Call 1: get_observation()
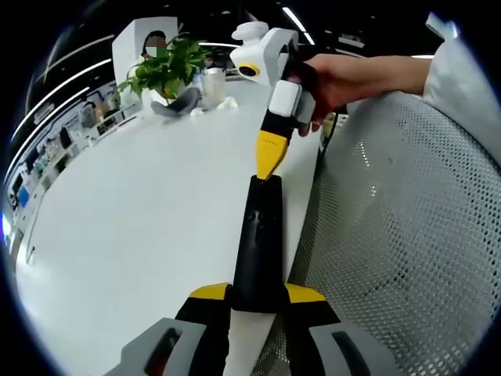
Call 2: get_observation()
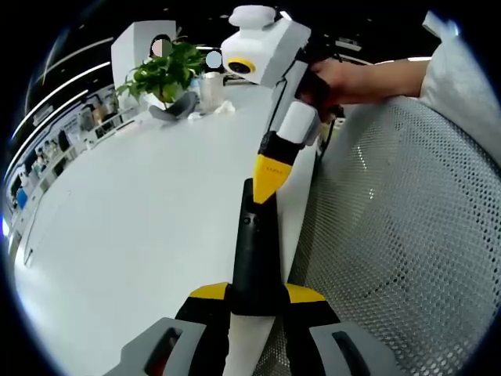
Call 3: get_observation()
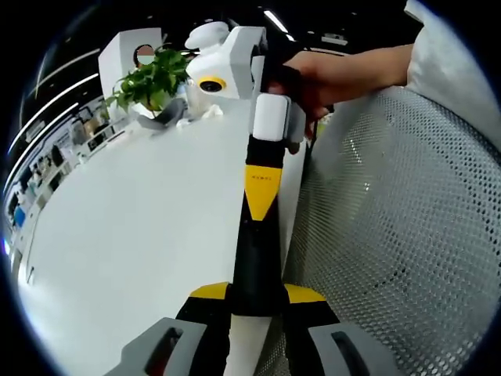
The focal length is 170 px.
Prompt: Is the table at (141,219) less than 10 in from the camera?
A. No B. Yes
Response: B

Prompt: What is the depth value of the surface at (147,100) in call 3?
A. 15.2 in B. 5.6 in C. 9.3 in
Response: A

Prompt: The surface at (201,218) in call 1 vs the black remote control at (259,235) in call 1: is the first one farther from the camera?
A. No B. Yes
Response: B

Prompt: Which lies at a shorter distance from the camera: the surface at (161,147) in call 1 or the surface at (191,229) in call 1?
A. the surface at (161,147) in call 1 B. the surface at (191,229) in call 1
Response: B

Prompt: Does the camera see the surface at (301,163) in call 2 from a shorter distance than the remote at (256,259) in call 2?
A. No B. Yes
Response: A

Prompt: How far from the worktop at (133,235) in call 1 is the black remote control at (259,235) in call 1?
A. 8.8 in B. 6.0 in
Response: B

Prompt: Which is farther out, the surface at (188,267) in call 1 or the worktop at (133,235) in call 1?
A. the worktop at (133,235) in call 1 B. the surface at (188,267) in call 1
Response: A

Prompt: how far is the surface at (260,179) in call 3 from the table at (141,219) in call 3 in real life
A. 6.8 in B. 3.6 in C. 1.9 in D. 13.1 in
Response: A

